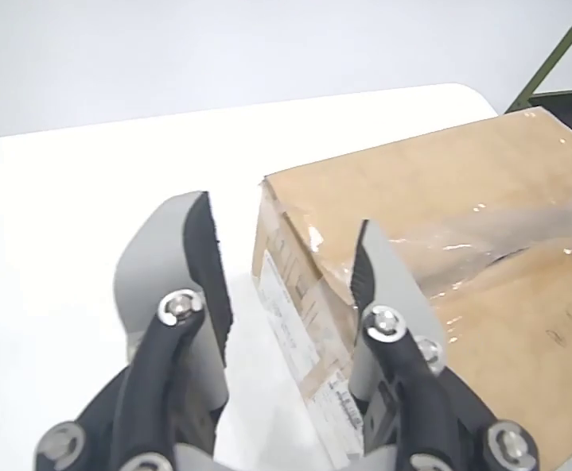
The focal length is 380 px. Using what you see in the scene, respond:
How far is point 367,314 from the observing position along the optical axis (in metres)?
0.09

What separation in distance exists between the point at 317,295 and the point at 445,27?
2269 millimetres

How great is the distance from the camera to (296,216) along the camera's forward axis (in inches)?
10.20

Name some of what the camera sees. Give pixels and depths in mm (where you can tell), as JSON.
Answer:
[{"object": "tape strip", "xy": [533, 222]}, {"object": "box", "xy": [550, 318], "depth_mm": 249}]

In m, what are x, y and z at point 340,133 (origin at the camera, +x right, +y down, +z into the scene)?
(0.077, -0.145, 0.539)

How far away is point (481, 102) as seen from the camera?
632 mm

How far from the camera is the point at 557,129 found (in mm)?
358

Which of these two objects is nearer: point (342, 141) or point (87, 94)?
point (342, 141)

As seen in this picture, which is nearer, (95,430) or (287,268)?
(95,430)

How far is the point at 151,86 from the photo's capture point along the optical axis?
1405 mm

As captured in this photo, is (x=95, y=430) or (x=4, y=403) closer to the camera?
(x=95, y=430)

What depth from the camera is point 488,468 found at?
0.216ft

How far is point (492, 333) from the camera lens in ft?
0.78

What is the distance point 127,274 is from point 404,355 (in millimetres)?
67

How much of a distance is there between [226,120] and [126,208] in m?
0.18

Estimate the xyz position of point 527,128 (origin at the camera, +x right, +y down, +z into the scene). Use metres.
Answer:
(0.229, -0.102, 0.351)

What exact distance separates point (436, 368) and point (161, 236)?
7.5 centimetres

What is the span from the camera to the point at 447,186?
294 mm
